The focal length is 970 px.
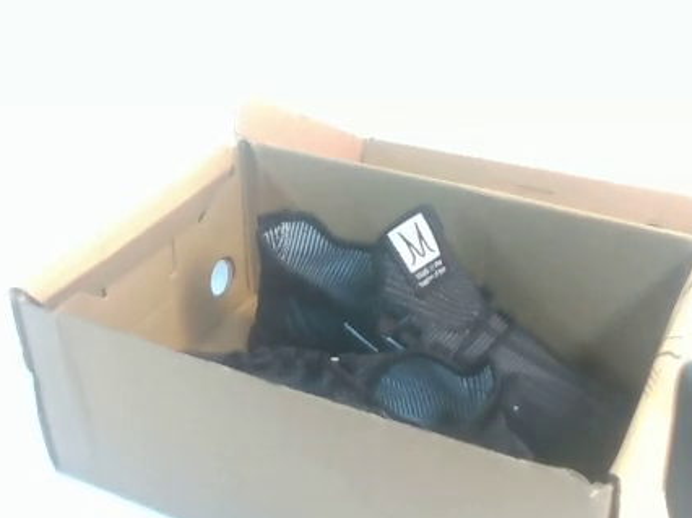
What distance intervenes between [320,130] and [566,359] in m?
0.271

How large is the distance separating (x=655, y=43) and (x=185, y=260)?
0.370 metres

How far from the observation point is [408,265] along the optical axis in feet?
1.845

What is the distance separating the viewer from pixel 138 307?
59.0cm

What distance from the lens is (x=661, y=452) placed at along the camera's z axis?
1.561ft

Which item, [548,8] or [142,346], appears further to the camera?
[548,8]

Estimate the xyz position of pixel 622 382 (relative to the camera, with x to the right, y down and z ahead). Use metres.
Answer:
(0.171, 0.076, 0.604)

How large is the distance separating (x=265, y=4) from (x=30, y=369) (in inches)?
16.40

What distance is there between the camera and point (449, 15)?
0.760 metres

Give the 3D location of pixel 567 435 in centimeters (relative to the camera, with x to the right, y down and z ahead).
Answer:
(12.1, 9.7, 53.4)

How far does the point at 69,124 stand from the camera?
98.4 centimetres

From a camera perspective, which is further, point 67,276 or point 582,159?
point 582,159

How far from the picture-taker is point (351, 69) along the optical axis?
82.4cm

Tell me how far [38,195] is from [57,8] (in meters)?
0.184

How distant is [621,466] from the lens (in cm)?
39.5

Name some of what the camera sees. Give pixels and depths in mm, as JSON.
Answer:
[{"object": "shoe", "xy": [382, 294], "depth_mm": 566}, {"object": "box", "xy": [298, 481], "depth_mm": 473}]

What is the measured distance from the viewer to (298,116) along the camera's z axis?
0.737 metres
